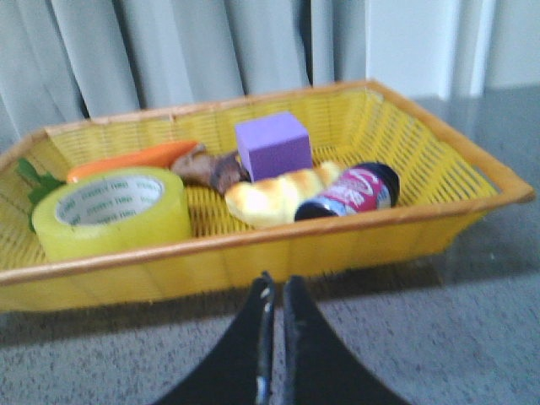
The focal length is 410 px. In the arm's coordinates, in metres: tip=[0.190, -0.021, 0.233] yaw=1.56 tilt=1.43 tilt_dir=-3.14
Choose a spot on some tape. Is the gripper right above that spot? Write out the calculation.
Tape: pixel (119, 210)
Where the gripper would land: below the picture
Offset right in the picture ≈ -0.148 m
Offset up in the picture ≈ 0.235 m
Picture right, in the arm's axes = (cos(yaw), sin(yaw)) = (cos(1.56), sin(1.56)) = (0.011, 1.000)
Picture up, in the arm's axes = (-sin(yaw), cos(yaw)) = (-1.000, 0.011)
Move = offset right × picture right + offset up × picture up = -0.148 × (0.011, 1.000) + 0.235 × (-1.000, 0.011) = (-0.237, -0.145) m
New position = tip + move = (0.190, -0.021) + (-0.237, -0.145) = (-0.047, -0.166) m
Length of the move = √((-0.237)² + (-0.145)²) = 0.278 m
Lined up (within 0.02 m)? 0.278 ≥ 0.02, so no
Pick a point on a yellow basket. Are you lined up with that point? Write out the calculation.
Yellow basket: pixel (357, 121)
Where the gripper would land: below the picture
Offset right in the picture ≈ 0.093 m
Offset up in the picture ≈ 0.366 m
Picture right, in the arm's axes = (cos(yaw), sin(yaw)) = (cos(1.56), sin(1.56)) = (0.011, 1.000)
Picture up, in the arm's axes = (-sin(yaw), cos(yaw)) = (-1.000, 0.011)
Move = offset right × picture right + offset up × picture up = 0.093 × (0.011, 1.000) + 0.366 × (-1.000, 0.011) = (-0.365, 0.097) m
New position = tip + move = (0.190, -0.021) + (-0.365, 0.097) = (-0.175, 0.076) m
Length of the move = √((-0.365)² + 0.097²) = 0.378 m
Lined up (within 0.02 m)? 0.378 ≥ 0.02, so no
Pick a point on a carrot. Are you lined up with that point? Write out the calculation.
Carrot: pixel (162, 155)
Where the gripper would land: below the picture
Offset right in the picture ≈ -0.123 m
Offset up in the picture ≈ 0.322 m
Picture right, in the arm's axes = (cos(yaw), sin(yaw)) = (cos(1.56), sin(1.56)) = (0.011, 1.000)
Picture up, in the arm's axes = (-sin(yaw), cos(yaw)) = (-1.000, 0.011)
Move = offset right × picture right + offset up × picture up = -0.123 × (0.011, 1.000) + 0.322 × (-1.000, 0.011) = (-0.323, -0.119) m
New position = tip + move = (0.190, -0.021) + (-0.323, -0.119) = (-0.133, -0.140) m
Length of the move = √((-0.323)² + (-0.119)²) = 0.344 m
Lined up (within 0.02 m)? 0.344 ≥ 0.02, so no
